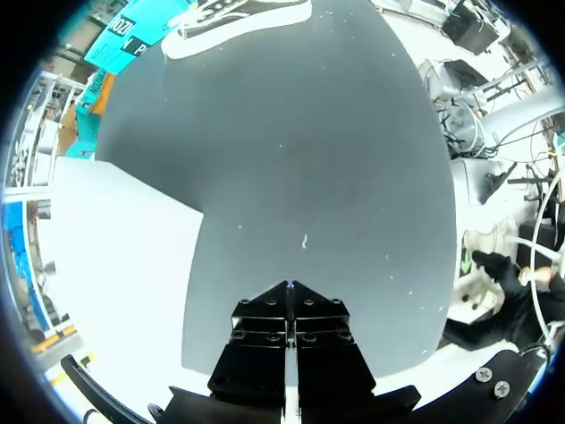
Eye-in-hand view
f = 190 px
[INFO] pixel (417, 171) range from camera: 176 millimeters
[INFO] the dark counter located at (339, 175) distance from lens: 191 millimeters
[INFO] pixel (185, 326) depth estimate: 236 millimeters
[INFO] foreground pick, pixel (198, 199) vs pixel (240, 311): pixel (240, 311)
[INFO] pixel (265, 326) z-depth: 77 millimeters
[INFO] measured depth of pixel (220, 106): 210 millimeters
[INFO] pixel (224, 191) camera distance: 212 millimeters
